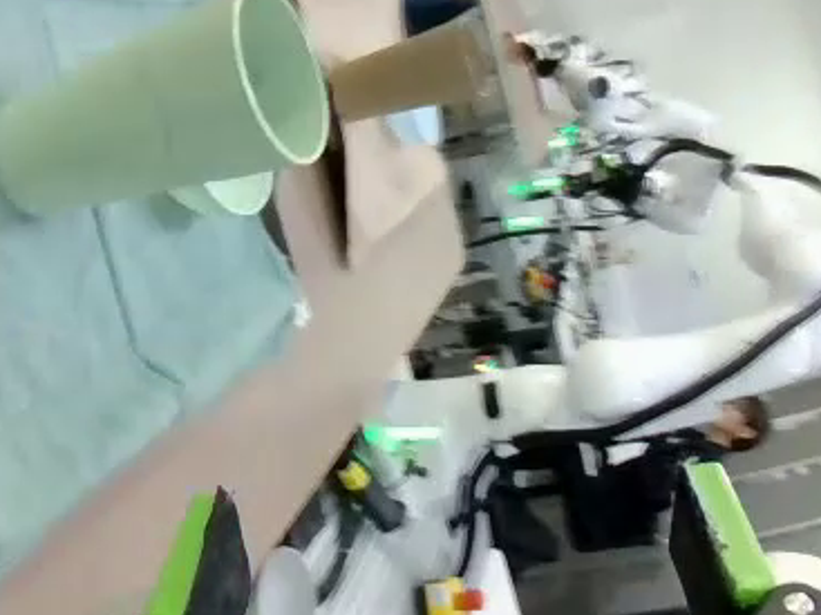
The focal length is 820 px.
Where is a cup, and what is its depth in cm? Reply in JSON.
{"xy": [213, 97], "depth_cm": 32.5}
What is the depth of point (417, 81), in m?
0.843
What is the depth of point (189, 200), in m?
0.507
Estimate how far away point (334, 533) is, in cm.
97.8
